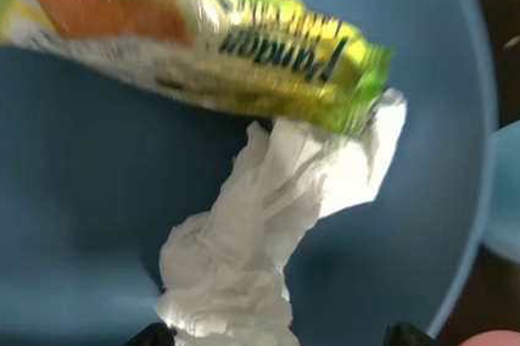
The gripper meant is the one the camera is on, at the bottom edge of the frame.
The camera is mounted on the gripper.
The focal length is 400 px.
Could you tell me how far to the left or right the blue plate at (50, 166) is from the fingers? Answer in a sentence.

The side-to-side move that centers the gripper on the blue plate is 79 mm left.

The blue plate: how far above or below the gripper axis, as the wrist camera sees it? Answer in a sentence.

In the end effector frame, the vertical misalignment between the approach axis and the blue plate is 23 mm up.

